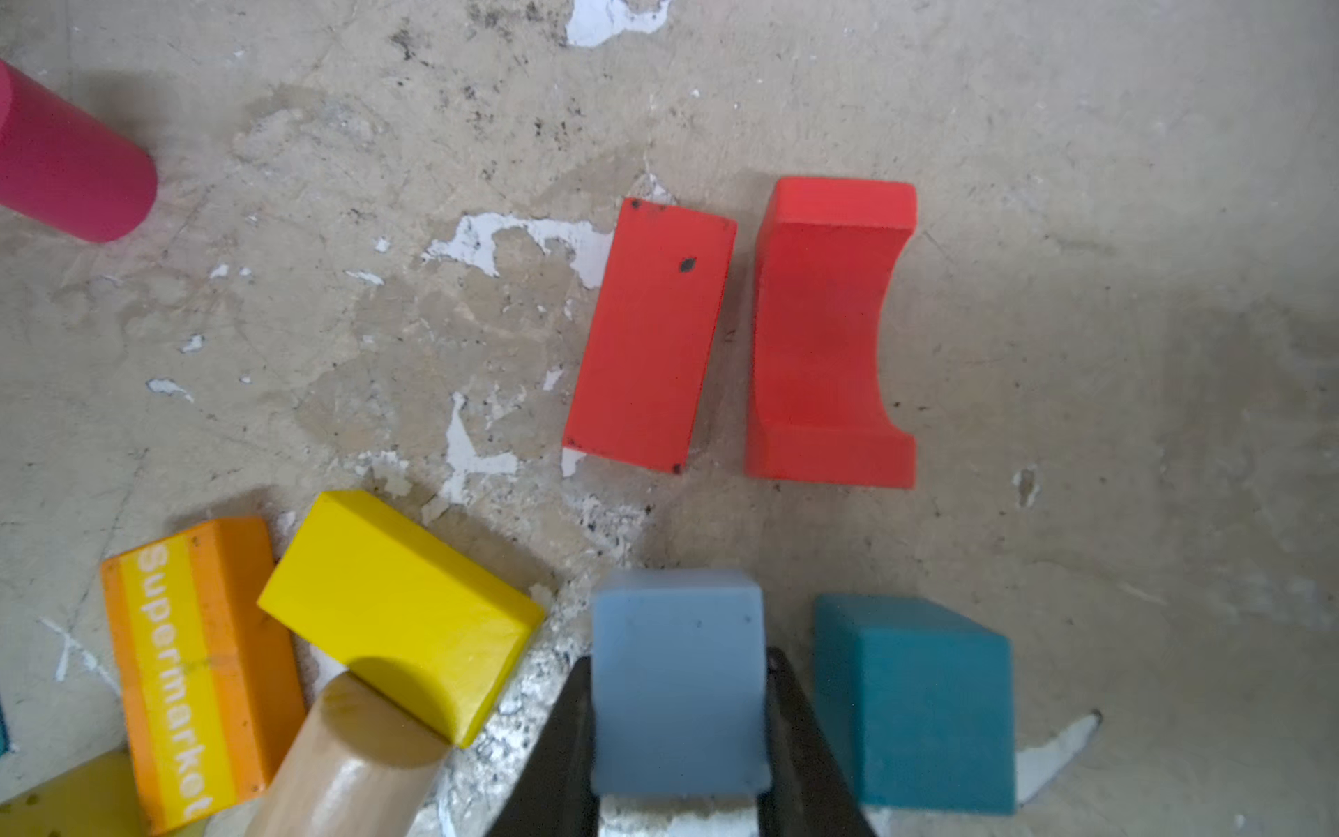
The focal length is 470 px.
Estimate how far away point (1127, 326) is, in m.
0.12
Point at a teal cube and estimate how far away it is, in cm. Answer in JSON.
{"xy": [912, 696], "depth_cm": 8.6}
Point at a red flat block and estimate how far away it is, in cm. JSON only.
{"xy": [653, 337], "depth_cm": 11.1}
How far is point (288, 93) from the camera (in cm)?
13.8
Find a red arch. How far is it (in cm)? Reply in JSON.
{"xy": [825, 333], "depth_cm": 11.4}
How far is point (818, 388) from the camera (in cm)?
11.1
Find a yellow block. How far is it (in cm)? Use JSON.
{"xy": [398, 609], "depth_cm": 10.6}
